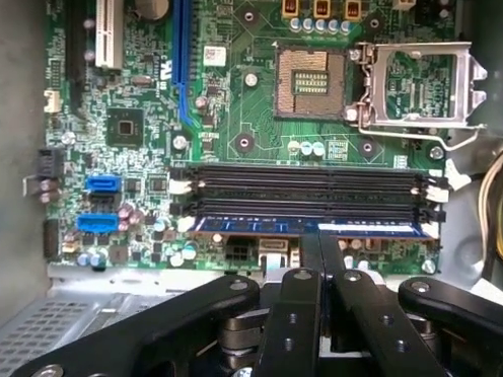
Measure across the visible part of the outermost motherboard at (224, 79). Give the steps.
Physical size: about 24.2 cm
Endpoints: (45, 77), (458, 83)
Size in pixels = sqrt((458 - 45)^2 + (83 - 77)^2) = 413 px
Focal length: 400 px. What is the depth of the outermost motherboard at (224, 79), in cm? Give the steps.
Distance from the camera = focal length * physical size / size in pixels = 400 * 24.2 / 413 = 23.4 cm
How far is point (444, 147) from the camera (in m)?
0.23
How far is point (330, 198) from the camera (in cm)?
24.4
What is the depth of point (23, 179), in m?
0.22
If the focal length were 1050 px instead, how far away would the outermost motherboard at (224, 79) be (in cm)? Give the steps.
Distance from the camera = focal length * physical size / size in pixels = 1050 * 24.2 / 413 = 61.5 cm
